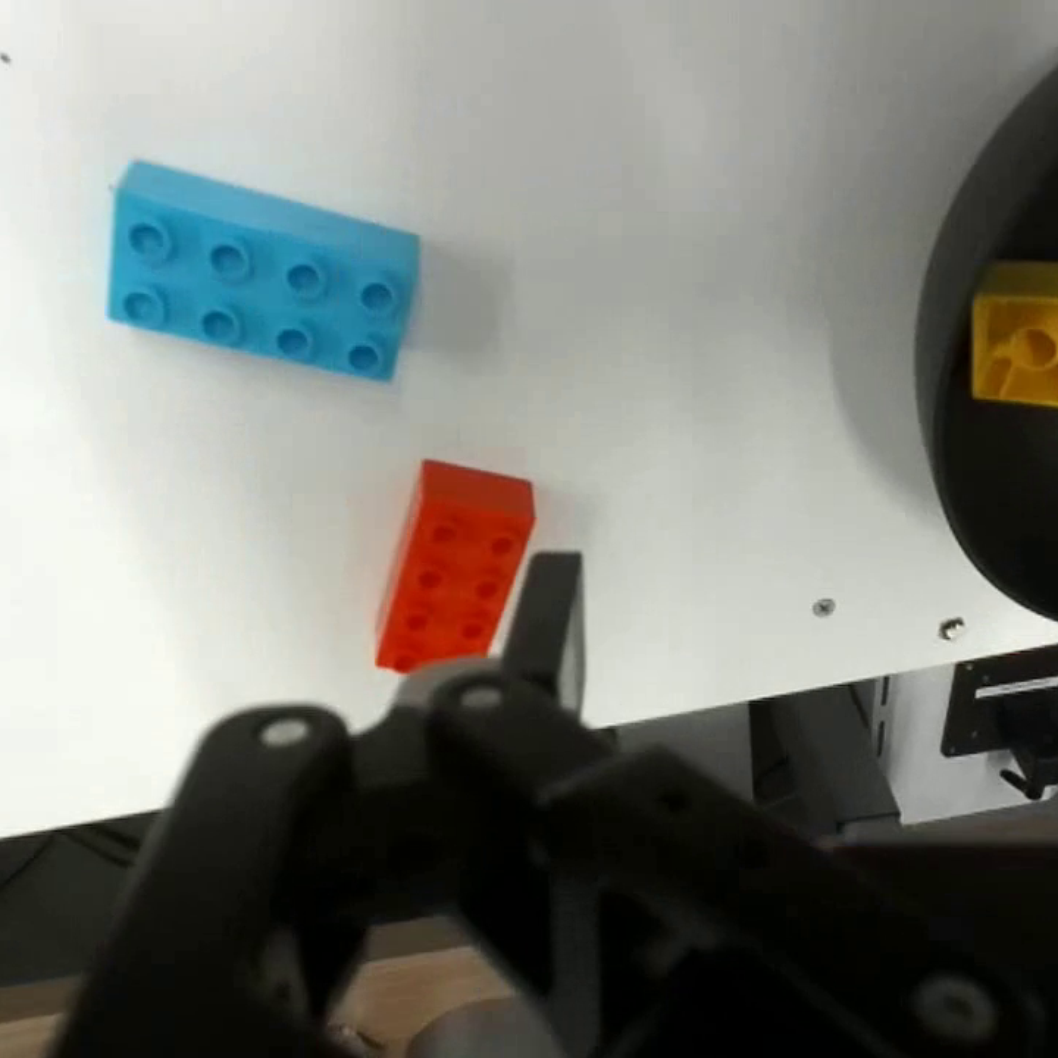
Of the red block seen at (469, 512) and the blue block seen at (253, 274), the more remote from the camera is the red block.
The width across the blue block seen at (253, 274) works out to 37 mm.
